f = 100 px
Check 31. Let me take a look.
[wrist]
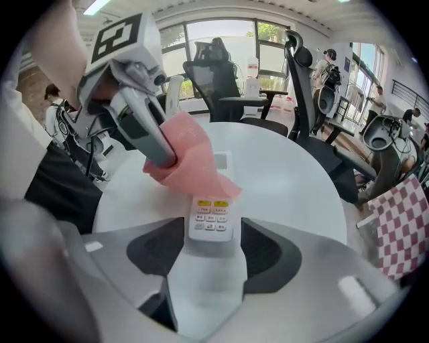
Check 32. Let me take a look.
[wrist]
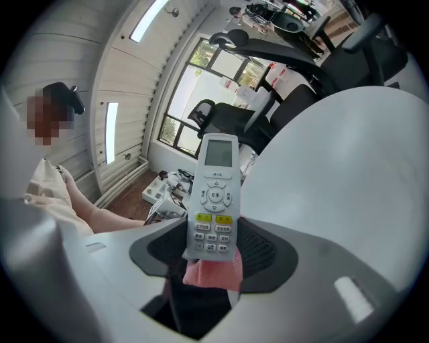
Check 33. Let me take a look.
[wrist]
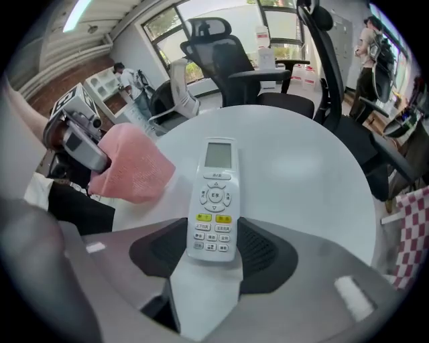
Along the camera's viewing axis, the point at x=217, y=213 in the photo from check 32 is 9.4 cm out.
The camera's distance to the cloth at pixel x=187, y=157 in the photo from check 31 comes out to 10.9 cm.
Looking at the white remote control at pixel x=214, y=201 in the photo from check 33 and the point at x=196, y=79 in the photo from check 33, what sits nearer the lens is the white remote control at pixel x=214, y=201 in the photo from check 33.
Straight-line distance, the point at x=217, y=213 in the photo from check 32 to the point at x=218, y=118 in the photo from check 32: 87.8 cm.
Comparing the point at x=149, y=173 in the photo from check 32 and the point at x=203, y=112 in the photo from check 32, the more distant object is the point at x=149, y=173 in the photo from check 32.
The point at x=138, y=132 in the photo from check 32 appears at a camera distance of 259.8 cm.
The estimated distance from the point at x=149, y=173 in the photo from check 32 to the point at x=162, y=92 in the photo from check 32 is 281.0 cm.
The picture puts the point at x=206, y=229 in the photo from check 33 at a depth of 9.0 cm.
